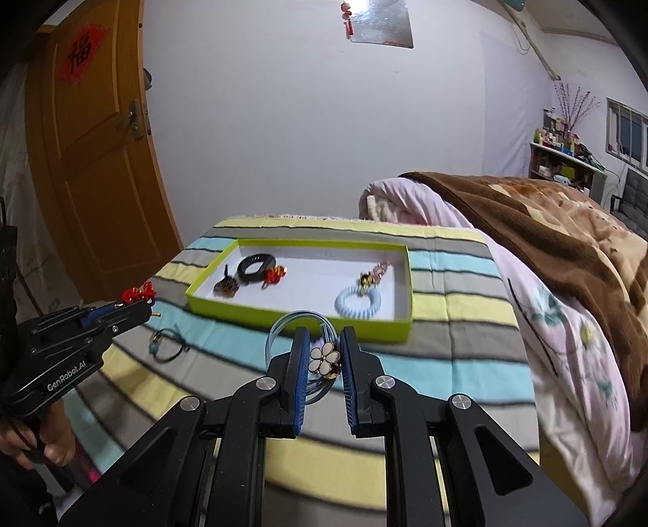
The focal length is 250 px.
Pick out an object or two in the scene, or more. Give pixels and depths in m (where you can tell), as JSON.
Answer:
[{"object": "clear bangle", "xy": [283, 324]}, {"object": "teal bead", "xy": [154, 347], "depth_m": 0.252}]

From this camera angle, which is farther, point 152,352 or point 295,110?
point 295,110

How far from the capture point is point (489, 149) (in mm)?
1360

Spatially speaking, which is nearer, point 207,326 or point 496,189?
point 207,326

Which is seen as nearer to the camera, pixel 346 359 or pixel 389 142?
pixel 346 359

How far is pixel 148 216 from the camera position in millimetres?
915

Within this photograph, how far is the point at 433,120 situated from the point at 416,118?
12.6 centimetres

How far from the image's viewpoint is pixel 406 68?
1.00 meters

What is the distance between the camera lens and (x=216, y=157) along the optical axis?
113.5 cm

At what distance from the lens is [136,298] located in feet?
0.53

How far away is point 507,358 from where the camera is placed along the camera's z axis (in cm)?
19.7

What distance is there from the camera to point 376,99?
1101mm

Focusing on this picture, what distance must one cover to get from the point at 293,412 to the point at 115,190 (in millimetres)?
1272

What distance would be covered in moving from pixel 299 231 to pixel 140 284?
117.1 cm

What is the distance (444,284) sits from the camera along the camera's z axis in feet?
1.01

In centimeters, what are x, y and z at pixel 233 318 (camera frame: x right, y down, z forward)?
(-10.7, 5.6, 28.5)

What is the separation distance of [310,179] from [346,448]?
1.32 m

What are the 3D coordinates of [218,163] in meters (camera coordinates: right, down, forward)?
(-0.552, -0.577, 1.158)
